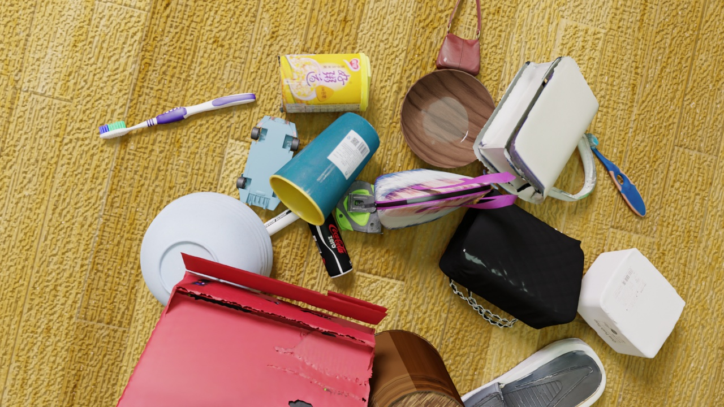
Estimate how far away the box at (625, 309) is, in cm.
65.9
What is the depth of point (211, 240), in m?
0.542
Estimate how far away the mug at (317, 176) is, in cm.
59.5
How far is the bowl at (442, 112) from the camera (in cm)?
63.8
